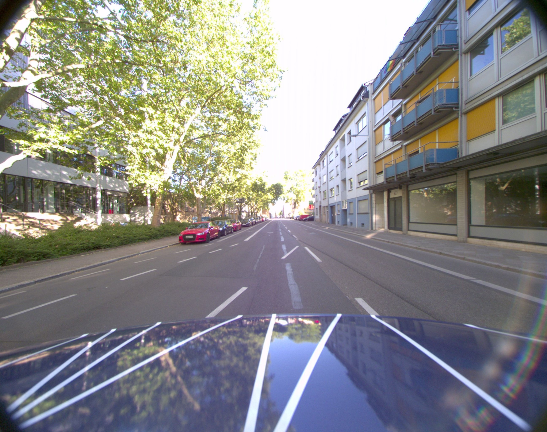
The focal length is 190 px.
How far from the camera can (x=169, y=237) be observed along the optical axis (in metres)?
15.5

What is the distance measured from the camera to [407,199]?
42.0ft

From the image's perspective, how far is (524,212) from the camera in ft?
41.7

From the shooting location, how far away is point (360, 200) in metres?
20.0

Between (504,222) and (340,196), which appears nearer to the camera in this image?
(504,222)

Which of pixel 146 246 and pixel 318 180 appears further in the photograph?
pixel 318 180

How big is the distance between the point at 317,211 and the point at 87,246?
38462 millimetres

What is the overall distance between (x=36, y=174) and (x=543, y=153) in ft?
105

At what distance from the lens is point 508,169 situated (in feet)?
23.9

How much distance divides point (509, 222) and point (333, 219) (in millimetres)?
19726

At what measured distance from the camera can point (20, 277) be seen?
5.91 m

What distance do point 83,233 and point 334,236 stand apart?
15466mm

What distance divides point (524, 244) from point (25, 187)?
32.9m

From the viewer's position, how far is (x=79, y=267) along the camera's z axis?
707 centimetres

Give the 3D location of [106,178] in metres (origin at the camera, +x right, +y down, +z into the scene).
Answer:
(-21.25, -4.98, 24.22)

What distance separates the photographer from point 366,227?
61.6ft

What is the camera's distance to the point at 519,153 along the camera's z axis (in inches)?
259

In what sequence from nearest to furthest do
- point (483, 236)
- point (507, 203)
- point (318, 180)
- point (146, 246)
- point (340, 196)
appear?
point (483, 236) < point (146, 246) < point (507, 203) < point (340, 196) < point (318, 180)

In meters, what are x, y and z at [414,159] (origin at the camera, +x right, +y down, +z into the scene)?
(7.38, -3.07, 10.12)

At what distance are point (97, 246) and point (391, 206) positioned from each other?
60.6 ft

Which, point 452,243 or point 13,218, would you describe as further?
point 13,218

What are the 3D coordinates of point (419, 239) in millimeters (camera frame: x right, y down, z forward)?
(8632, 1284, 11455)

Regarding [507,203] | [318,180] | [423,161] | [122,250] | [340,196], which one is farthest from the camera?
[318,180]
